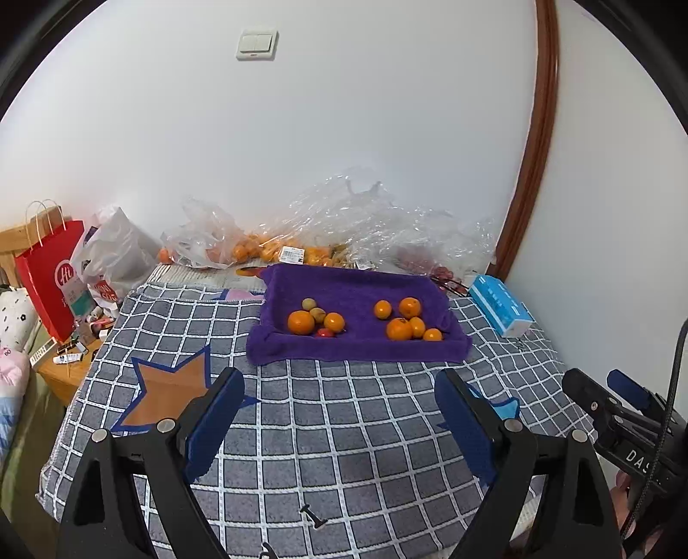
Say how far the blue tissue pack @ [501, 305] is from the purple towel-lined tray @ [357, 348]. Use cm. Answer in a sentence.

The estimated distance from the purple towel-lined tray @ [357, 348] to the blue tissue pack @ [501, 305] is 33.8 centimetres.

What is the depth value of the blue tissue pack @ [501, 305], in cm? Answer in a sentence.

The camera is separated from the blue tissue pack @ [501, 305] by 48.4 centimetres.

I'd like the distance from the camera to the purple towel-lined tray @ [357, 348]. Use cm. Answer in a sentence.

In this image, the depth of the purple towel-lined tray @ [357, 348] is roughly 37.7 centimetres.

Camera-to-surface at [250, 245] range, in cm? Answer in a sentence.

Seen from the camera, the surface at [250, 245] lies at a depth of 58.0 centimetres.

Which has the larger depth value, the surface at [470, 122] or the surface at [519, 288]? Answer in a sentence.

Comparing the surface at [519, 288] and the surface at [470, 122], the more distant object is the surface at [519, 288].

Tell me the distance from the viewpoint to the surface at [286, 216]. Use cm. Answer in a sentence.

From where the picture was taken, the surface at [286, 216] is about 55.0 centimetres away.

